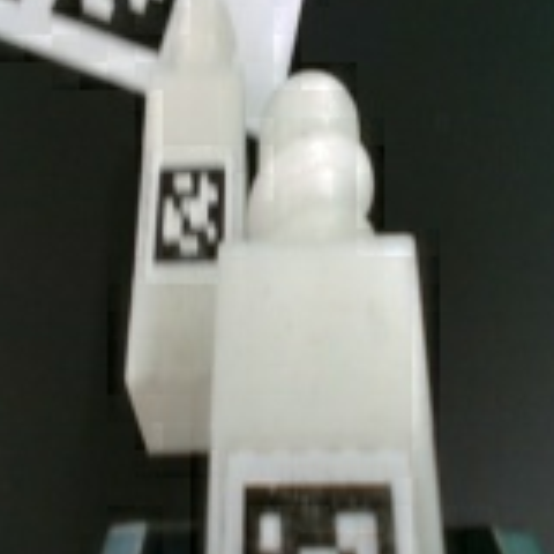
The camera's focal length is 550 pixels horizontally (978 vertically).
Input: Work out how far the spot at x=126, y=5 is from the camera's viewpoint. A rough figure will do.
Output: ~21 cm
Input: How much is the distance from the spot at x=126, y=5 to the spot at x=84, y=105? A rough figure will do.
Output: ~3 cm
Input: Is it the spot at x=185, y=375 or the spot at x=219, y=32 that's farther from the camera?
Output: the spot at x=219, y=32
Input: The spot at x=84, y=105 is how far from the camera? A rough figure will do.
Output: ~20 cm
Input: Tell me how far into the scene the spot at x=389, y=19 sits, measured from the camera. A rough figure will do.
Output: ~22 cm
